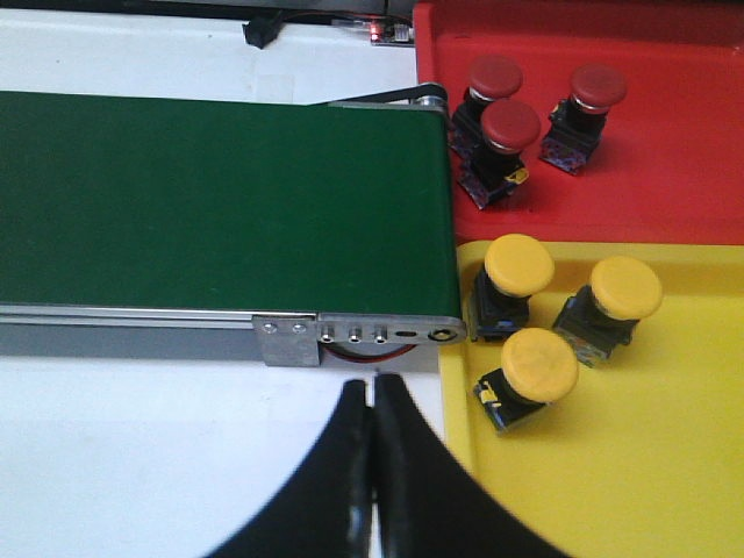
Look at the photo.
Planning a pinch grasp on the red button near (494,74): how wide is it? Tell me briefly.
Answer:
Close to 35 millimeters.
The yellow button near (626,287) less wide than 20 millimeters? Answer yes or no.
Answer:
No.
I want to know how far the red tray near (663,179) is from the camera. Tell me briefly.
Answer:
It's 444 millimeters away.
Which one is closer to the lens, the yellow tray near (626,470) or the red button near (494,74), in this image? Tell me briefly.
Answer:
The nearer one is the yellow tray.
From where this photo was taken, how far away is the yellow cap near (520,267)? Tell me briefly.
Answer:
It's about 310 millimeters away.
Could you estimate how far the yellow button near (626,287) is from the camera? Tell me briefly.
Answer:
Approximately 305 millimeters.
